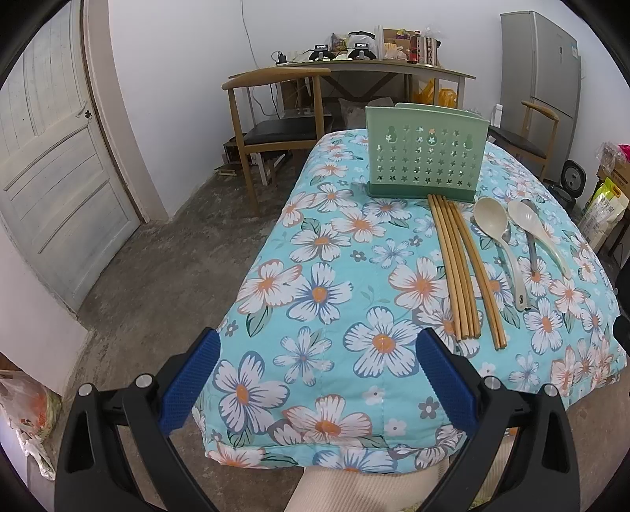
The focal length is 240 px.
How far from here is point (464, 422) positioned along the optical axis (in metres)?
0.06

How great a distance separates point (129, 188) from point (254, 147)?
951mm

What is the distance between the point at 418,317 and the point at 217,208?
137.0cm

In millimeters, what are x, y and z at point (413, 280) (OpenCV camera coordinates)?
(101, 15, 234)

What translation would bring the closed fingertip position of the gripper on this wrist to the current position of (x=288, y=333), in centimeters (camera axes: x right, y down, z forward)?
(-2.3, 2.5, 7.4)

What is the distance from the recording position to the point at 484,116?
1603 millimetres

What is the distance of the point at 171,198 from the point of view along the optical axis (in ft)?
4.33

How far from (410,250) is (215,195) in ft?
4.83

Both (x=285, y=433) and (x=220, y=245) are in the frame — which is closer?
(x=285, y=433)

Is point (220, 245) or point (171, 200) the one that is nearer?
point (220, 245)

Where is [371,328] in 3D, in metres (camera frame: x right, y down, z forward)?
(0.050, 0.055, 0.204)

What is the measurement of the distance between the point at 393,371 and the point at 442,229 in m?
0.20

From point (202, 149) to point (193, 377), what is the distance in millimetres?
1866

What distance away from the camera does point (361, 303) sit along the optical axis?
222mm

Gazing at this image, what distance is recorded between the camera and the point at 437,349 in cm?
8.7

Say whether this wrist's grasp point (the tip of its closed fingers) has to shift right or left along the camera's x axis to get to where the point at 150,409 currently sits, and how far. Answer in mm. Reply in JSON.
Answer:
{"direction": "left", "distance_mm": 49}

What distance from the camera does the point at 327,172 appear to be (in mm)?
393

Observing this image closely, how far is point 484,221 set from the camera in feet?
0.90

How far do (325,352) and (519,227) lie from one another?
346 mm

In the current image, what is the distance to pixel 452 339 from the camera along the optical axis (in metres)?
0.18

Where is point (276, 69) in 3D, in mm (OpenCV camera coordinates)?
(-132, -670, 620)

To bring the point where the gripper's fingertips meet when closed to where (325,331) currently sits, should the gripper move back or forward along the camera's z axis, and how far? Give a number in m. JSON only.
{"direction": "forward", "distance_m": 0.075}

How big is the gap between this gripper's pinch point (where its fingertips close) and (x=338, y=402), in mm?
86

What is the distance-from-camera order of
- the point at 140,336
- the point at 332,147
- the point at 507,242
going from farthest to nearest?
the point at 140,336 → the point at 332,147 → the point at 507,242

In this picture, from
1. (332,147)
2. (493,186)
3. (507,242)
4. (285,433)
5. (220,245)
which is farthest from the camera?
(220,245)

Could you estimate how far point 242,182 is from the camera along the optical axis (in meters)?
1.52

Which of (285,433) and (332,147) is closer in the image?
(285,433)
